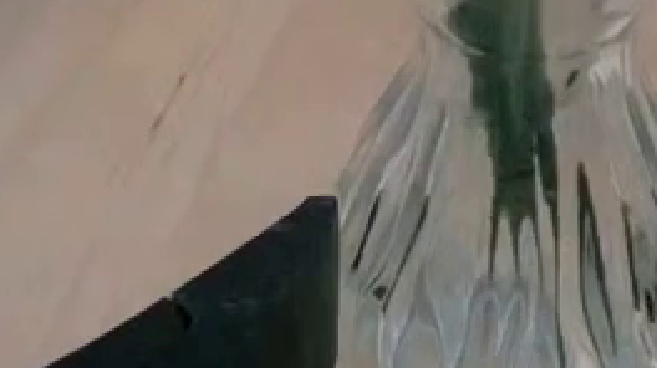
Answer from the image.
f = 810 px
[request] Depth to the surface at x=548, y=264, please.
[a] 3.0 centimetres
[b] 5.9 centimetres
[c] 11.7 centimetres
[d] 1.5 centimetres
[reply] c
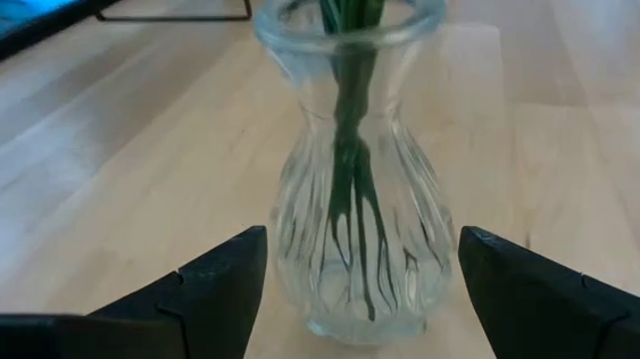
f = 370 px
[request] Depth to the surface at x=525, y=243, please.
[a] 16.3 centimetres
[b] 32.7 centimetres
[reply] a
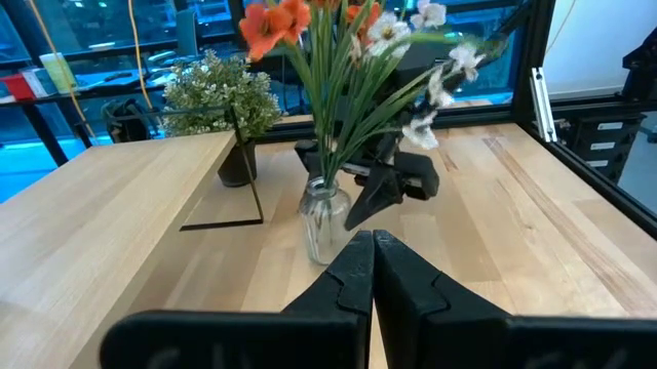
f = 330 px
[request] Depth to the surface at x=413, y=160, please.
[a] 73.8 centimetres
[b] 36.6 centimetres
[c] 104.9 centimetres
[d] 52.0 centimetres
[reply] b
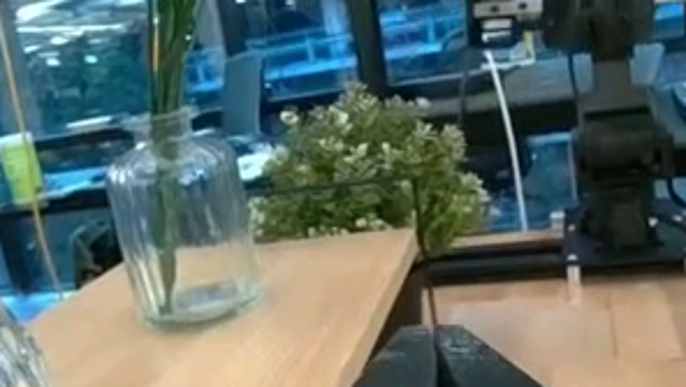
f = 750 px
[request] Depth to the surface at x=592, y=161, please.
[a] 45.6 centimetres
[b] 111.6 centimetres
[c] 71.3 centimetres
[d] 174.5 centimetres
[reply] c
